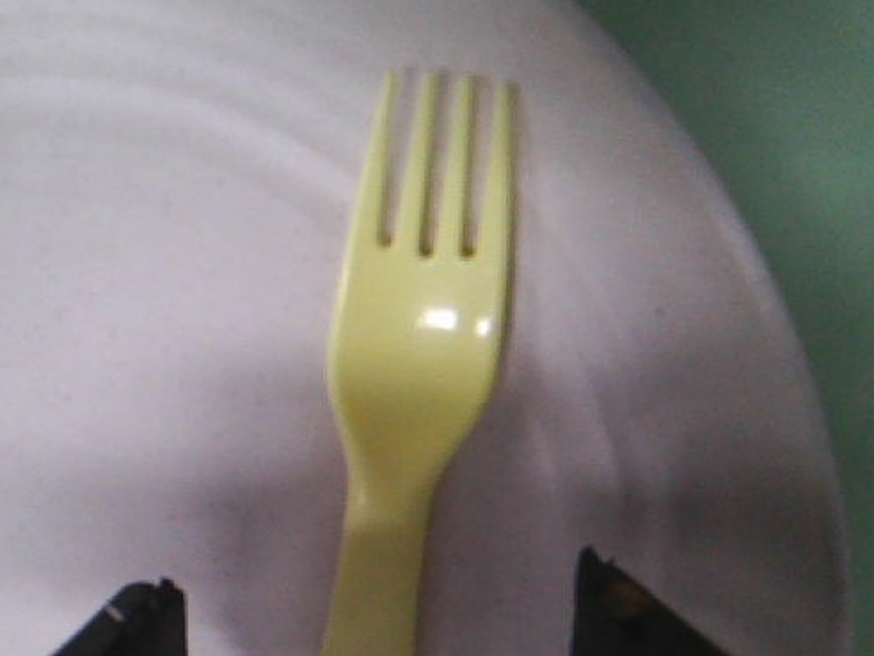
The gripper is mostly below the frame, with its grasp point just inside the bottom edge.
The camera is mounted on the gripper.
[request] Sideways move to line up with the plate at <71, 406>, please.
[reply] 0.050 m to the left.
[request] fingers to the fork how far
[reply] 0.051 m.
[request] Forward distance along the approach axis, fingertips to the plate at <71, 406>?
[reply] 0.037 m.
